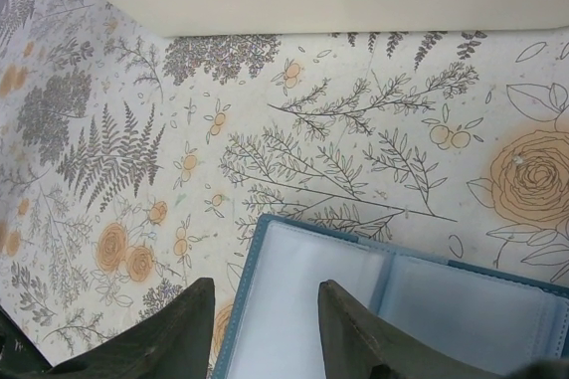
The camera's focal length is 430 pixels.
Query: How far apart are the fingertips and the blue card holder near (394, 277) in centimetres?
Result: 7.0
